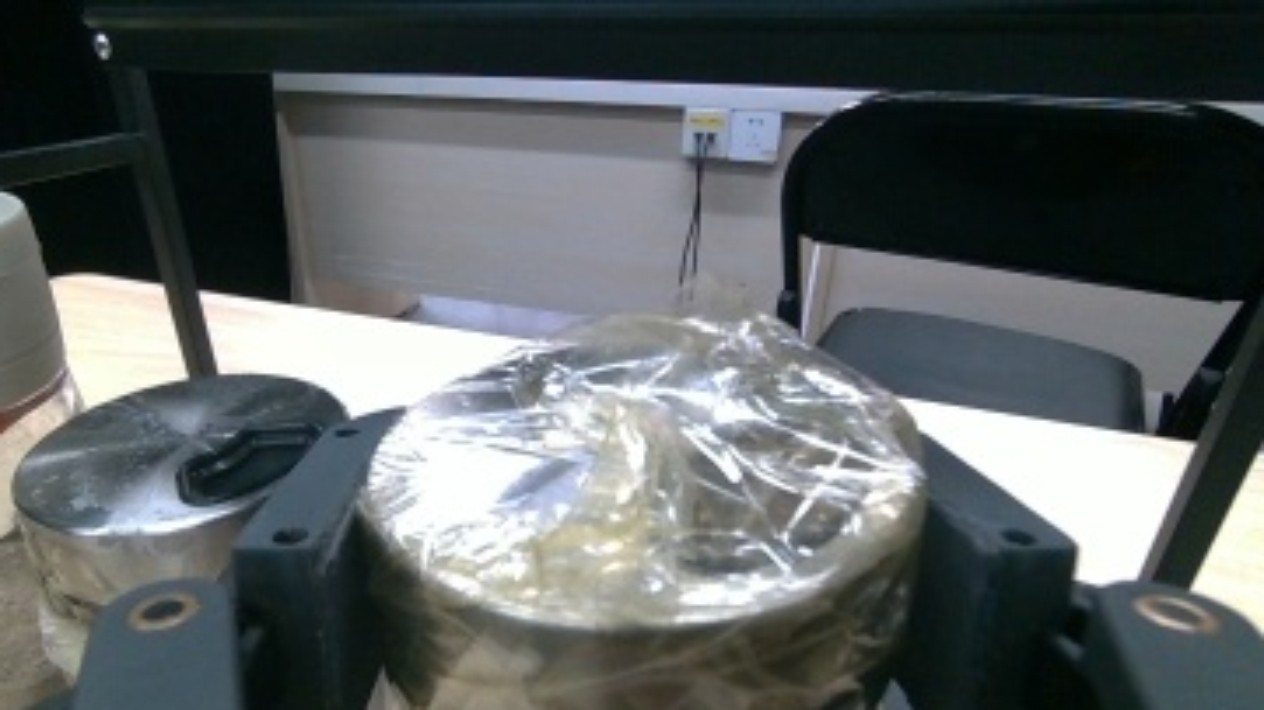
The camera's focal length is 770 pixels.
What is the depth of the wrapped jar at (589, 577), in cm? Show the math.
Real size ≈ 5.2 cm
Opposite edges: (369, 577), (912, 577)
Size in the image = 912 − 369 = 543 px
Distance from the camera = focal length × real size / size in the image = 770 × 5.2 / 543 = 7.4 cm
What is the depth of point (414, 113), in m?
1.647
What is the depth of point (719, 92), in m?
1.397
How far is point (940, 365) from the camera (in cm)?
102.1
